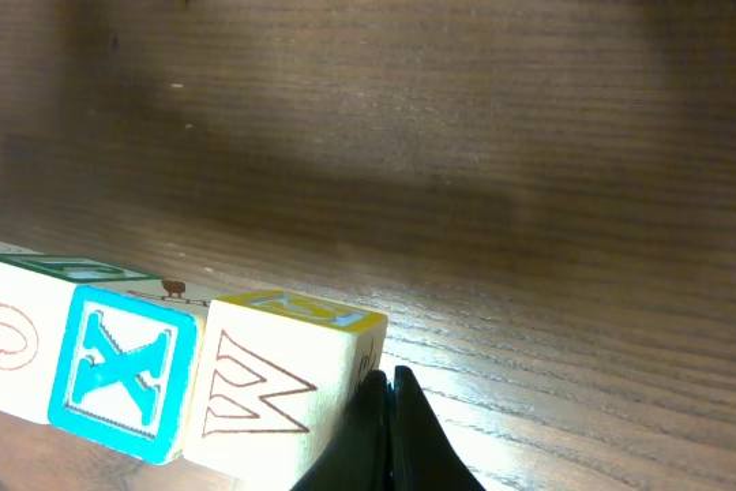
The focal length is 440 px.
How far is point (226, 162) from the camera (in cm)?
17.2
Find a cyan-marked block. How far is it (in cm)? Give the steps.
Location: (131, 340)
Endpoints: (109, 446), (141, 300)
Size in pixels = sqrt((141 - 109)^2 + (446 - 300)^2) = 149 px
True size: about 3.0 cm
Distance = focal length * true size / size in pixels = 440 * 3.0 / 149 = 8.9 cm
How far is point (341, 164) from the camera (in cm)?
16.0
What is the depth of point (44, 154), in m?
0.194
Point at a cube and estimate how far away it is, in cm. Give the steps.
Location: (292, 345)
Endpoints: (197, 371), (343, 404)
Size in pixels = sqrt((343 - 197)^2 + (404 - 371)^2) = 150 px
True size: about 2.9 cm
Distance = focal length * true size / size in pixels = 440 * 2.9 / 150 = 8.5 cm
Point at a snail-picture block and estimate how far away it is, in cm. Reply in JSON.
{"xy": [19, 287], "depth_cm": 9.7}
